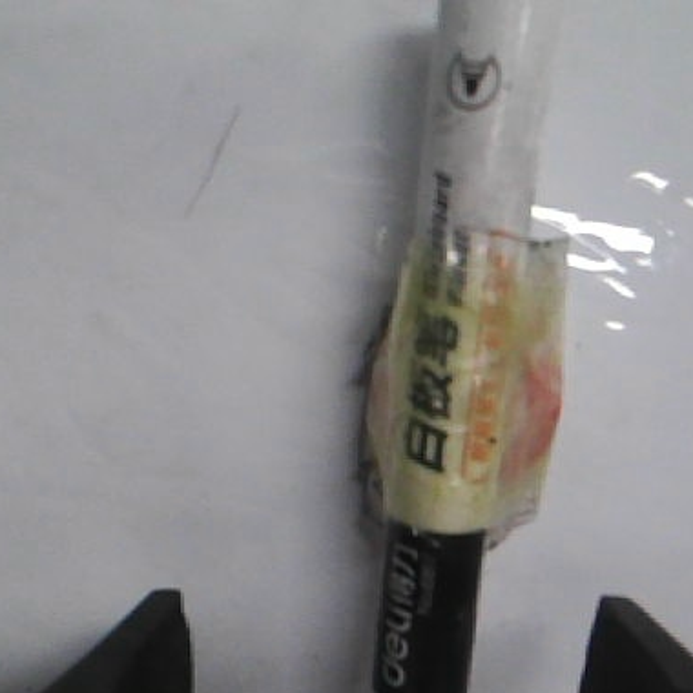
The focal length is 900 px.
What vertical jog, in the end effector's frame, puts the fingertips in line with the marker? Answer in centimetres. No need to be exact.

Up 7 cm.

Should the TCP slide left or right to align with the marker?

Right.

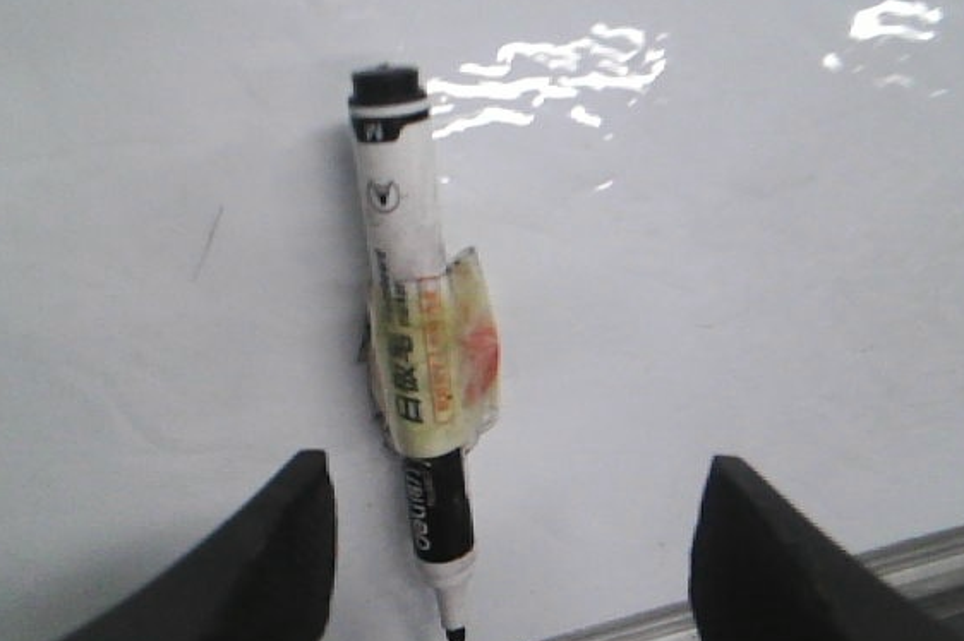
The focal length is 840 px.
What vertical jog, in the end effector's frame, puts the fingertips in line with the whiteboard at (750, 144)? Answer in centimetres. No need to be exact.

Up 3 cm.

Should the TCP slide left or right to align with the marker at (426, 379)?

Left.

